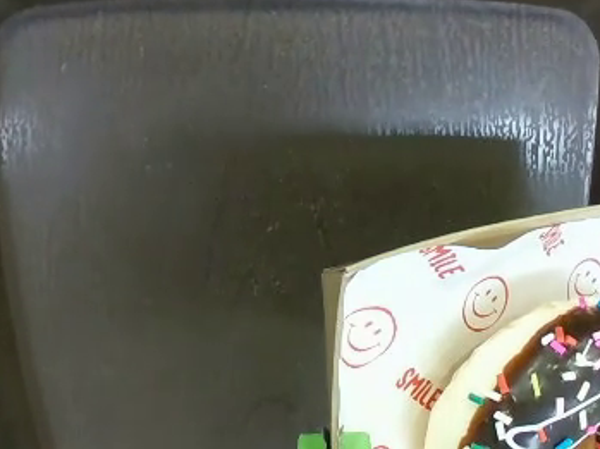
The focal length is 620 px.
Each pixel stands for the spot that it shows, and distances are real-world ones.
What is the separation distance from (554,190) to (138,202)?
0.173 m

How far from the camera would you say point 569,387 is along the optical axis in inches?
6.05

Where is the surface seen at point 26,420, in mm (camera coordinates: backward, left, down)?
(-266, 131, 90)

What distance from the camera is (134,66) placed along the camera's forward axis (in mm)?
233

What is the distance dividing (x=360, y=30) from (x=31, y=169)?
14.3 centimetres

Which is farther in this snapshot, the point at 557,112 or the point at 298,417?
the point at 298,417

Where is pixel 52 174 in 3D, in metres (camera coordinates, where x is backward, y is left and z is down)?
(-0.241, 0.101, -0.021)

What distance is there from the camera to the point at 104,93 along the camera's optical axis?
0.234 meters

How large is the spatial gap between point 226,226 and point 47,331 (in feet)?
0.309

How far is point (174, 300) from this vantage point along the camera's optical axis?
25.6 centimetres

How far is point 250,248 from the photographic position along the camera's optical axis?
25.2 centimetres

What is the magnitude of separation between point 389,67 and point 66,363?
0.615 feet

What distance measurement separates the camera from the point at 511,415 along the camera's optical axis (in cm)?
15.1

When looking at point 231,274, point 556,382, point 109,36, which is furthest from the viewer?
point 231,274

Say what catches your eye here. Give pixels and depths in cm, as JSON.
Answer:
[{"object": "sprinkled donut", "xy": [569, 430], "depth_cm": 15.5}, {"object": "donut box", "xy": [382, 298], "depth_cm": 15.0}]

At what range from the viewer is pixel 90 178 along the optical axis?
0.242 meters

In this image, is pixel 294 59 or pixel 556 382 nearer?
pixel 556 382

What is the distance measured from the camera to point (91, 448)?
0.898 feet
